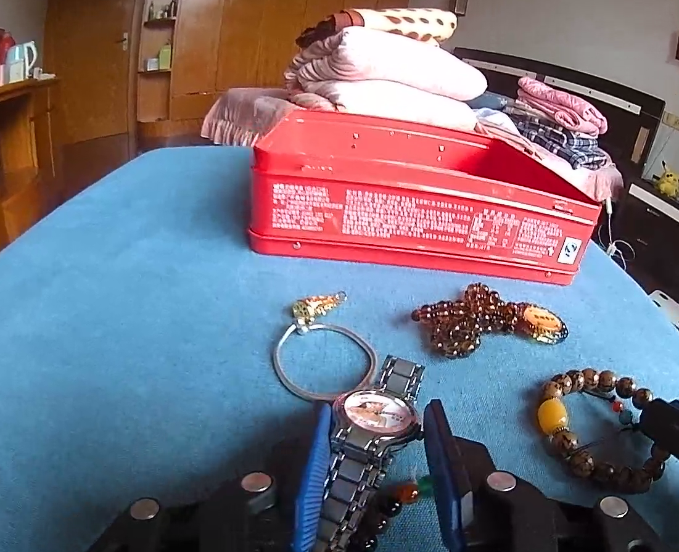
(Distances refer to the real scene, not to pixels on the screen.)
range the spot at (124, 192) to the spot at (593, 433):
41.9 cm
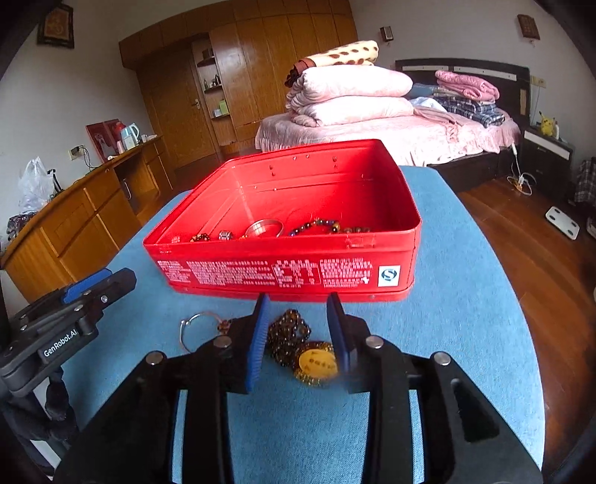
range the spot at (162, 134) to the spot at (284, 118):
273.1 cm
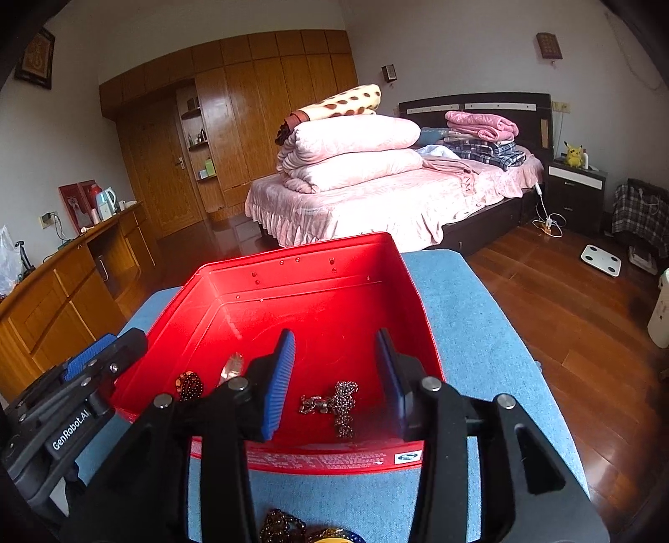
range the spot at (270, 335) to the spot at (391, 95):
352.6 cm
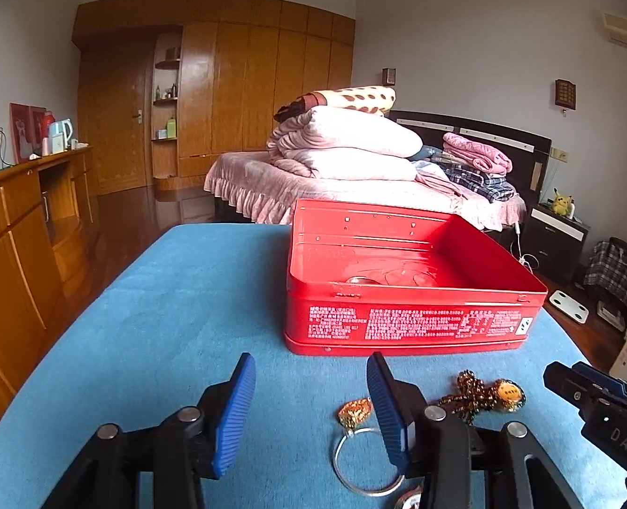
range the spot at (365, 475) to the spot at (123, 380):
18.6 cm
